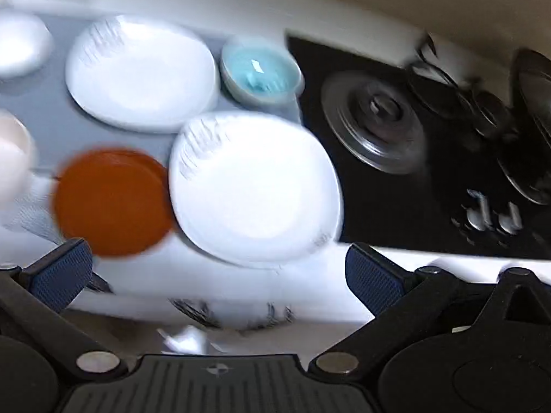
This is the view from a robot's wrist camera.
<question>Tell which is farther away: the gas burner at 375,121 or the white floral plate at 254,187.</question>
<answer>the gas burner</answer>
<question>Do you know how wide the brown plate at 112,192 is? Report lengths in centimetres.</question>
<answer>about 13.9 cm</answer>
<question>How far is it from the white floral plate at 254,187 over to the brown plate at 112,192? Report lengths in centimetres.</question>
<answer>about 18.2 cm</answer>
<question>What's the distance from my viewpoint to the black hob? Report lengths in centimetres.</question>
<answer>about 58.3 cm</answer>
